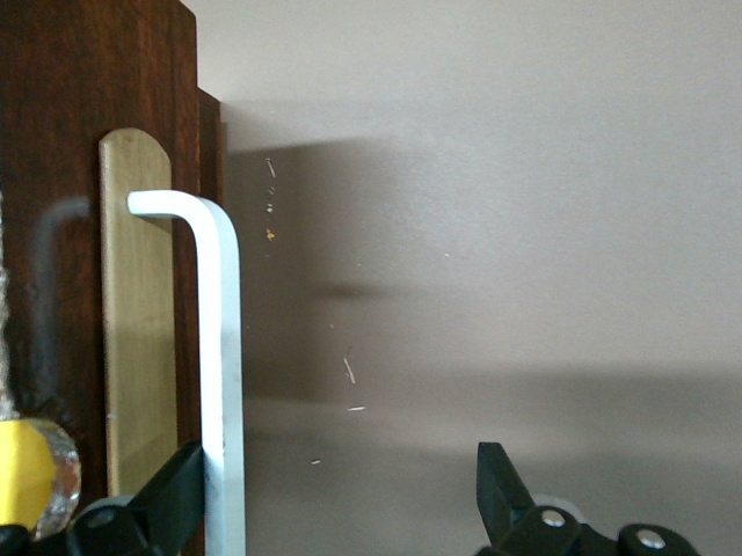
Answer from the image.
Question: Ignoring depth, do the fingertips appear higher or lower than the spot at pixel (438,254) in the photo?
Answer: Lower

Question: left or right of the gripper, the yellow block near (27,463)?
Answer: Left

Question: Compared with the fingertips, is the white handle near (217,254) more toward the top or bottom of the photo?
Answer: Top

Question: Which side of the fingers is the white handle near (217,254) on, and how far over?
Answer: 3.9 centimeters left

